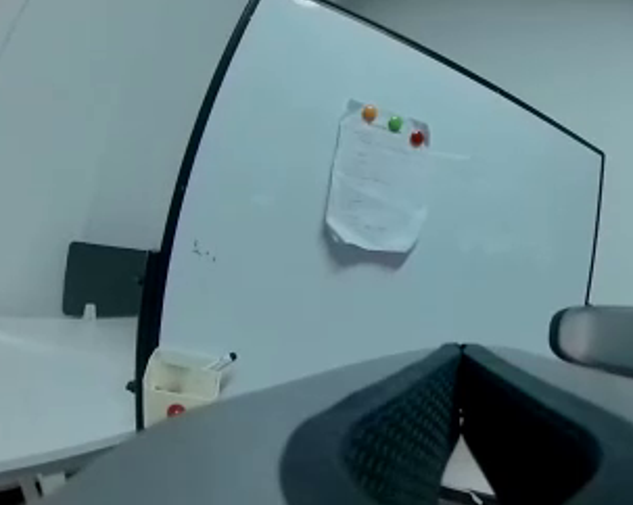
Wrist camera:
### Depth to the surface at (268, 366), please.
64.9 cm

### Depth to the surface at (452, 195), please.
67.4 cm

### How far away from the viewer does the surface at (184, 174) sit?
58.3 cm

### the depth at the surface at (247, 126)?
58.9 cm

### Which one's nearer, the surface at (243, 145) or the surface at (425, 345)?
the surface at (243, 145)

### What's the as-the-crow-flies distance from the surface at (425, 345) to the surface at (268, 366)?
33.8 cm

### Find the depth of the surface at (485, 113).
66.4 cm

